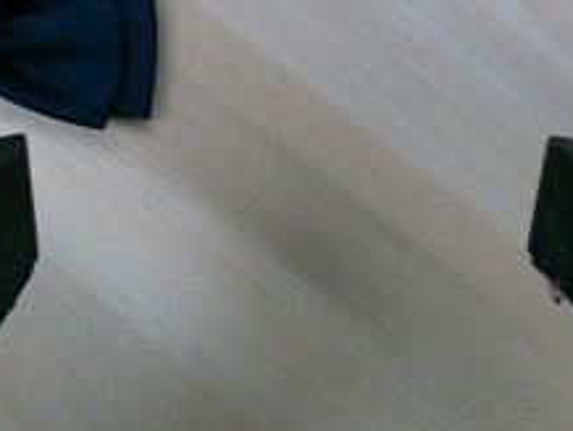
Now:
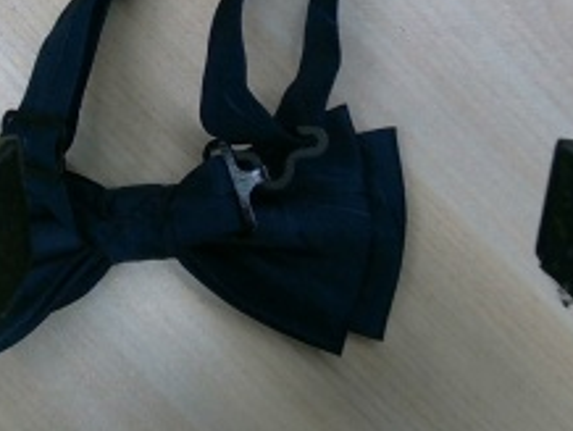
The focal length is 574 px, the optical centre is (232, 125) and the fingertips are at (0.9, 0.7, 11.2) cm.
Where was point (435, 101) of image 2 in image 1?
out of view
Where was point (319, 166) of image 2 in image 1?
out of view
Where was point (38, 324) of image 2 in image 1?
out of view
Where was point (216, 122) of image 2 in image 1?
out of view
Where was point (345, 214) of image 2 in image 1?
[90, 8]
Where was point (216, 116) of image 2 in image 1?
out of view
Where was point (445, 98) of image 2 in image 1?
out of view
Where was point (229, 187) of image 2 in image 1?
out of view
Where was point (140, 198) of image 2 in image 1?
out of view
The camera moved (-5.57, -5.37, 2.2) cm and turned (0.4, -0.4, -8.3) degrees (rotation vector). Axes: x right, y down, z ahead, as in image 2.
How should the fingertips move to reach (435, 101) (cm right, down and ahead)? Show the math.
In image 1: out of view, so can't triangulate
Depth ≈ 14.0 cm
Right of the camera = (x - centre x) · depth / focal length = (435 - 232) · 14.0 / 574 = 5.0 cm
Down from the camera = (y - centre y) · depth / focal length = (101 - 125) · 14.0 / 574 = -0.6 cm
From the fingertips = (right, down, depth) - fingertips = (5.0, -0.6, 14.0) - (0.9, 0.7, 11.2) = (4.1, -1.3, 2.8) cm
If I closed now, would that point be between the fingertips? no
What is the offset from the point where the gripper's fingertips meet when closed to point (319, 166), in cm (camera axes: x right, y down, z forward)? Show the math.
In image 1: out of view, so can't triangulate
Depth ≈ 12.8 cm
Right of the camera = (x - centre x) · depth / focal length = (319 - 232) · 12.8 / 574 = 1.9 cm
Down from the camera = (y - centre y) · depth / focal length = (166 - 125) · 12.8 / 574 = 0.9 cm
From the fingertips = (right, down, depth) - fingertips = (1.9, 0.9, 12.8) - (0.9, 0.7, 11.2) = (1.0, 0.2, 1.6) cm
If I closed now, would that point be between the fingertips? maybe
